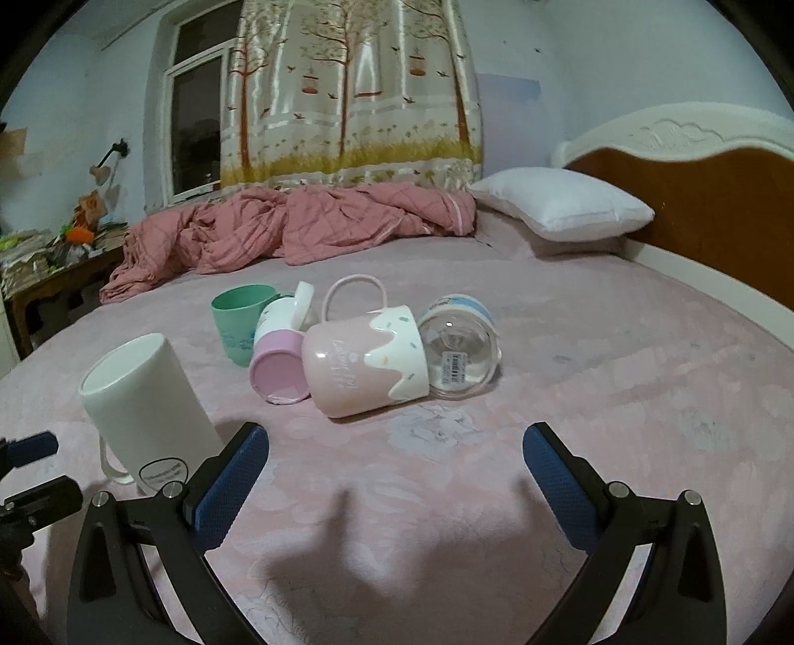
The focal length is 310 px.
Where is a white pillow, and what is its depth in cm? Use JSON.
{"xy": [563, 205], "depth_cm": 63.0}
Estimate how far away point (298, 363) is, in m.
0.26
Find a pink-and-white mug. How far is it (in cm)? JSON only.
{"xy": [367, 361], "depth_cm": 22.6}
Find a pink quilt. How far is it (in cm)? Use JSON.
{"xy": [304, 225], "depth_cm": 100.7}
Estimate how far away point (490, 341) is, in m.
0.26
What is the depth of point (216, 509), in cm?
6.4
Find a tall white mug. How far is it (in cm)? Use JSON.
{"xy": [142, 404], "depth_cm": 11.7}
